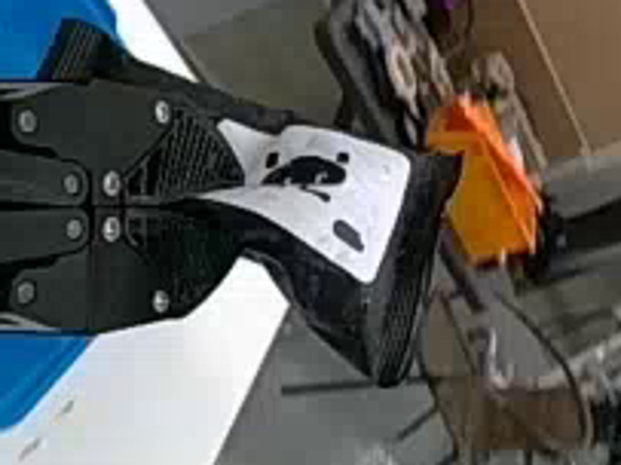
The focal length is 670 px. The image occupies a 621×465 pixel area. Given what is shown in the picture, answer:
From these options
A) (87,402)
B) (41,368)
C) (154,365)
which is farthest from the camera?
(154,365)

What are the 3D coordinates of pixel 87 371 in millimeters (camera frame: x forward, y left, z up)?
(548, 162, -104)

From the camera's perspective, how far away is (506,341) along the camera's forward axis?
388.0 centimetres

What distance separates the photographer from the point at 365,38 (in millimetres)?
1378

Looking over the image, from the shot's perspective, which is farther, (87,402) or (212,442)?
(212,442)

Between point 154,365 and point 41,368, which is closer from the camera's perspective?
point 41,368

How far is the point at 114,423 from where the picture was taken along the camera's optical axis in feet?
1.81

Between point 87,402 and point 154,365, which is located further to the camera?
point 154,365

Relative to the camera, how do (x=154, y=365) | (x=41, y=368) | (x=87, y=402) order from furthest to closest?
1. (x=154, y=365)
2. (x=87, y=402)
3. (x=41, y=368)

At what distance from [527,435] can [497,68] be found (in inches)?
73.68

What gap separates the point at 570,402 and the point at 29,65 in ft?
6.31

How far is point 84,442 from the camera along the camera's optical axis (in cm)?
52.4

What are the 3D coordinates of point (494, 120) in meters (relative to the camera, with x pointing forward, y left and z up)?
(1.569, -0.449, 0.274)

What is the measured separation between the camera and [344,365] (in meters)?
2.45

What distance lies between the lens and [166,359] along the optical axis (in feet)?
2.03

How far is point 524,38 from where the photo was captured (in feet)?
11.45

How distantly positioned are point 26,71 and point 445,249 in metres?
1.02

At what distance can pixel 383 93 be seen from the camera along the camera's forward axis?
54.29 inches

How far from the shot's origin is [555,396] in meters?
2.08

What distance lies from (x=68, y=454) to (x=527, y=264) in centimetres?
489.1

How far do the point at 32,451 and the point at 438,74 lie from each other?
1.52 m

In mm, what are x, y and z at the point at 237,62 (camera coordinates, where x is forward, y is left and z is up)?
(2267, 231, 564)

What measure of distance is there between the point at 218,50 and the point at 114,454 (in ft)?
6.19
